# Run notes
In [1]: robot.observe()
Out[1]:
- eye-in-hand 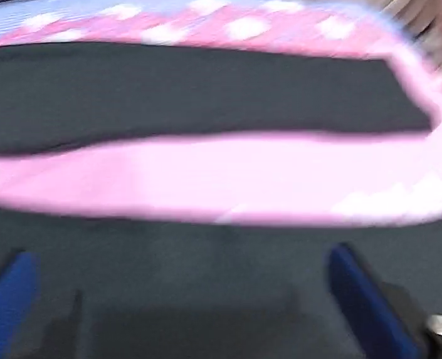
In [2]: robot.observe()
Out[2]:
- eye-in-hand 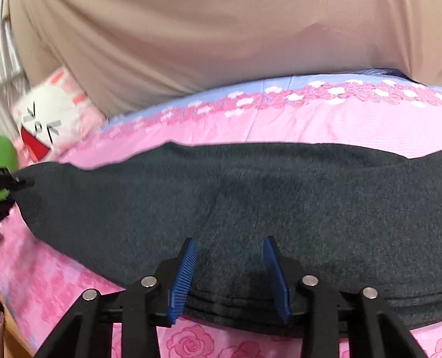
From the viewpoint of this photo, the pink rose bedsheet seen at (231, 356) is nine centimetres away.
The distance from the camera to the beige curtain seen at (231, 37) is forty centimetres.
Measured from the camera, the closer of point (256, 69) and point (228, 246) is point (228, 246).
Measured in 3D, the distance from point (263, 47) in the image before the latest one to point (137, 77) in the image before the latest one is thirteen centimetres.
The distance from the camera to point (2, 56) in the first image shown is twenty-nine centimetres.
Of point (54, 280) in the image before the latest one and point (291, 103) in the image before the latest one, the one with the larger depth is point (291, 103) in the image before the latest one.
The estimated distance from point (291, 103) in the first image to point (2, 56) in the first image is twenty-five centimetres.
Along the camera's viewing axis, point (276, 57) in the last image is forty-three centimetres out.
